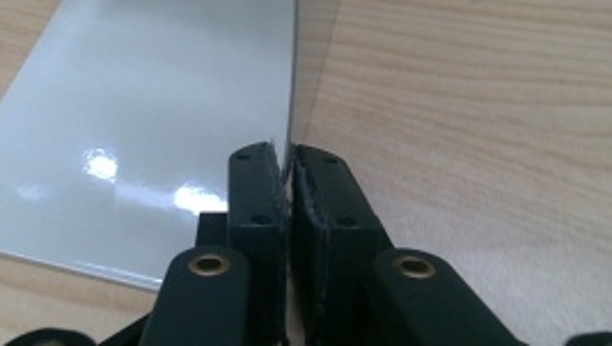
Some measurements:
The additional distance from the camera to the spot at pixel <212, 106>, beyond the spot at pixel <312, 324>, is 4.0 centimeters.
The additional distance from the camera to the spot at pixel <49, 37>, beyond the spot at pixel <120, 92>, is 2.1 centimeters.
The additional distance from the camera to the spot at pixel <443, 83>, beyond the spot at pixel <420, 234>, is 2.2 centimeters.
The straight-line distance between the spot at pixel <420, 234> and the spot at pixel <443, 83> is 4.5 centimeters.
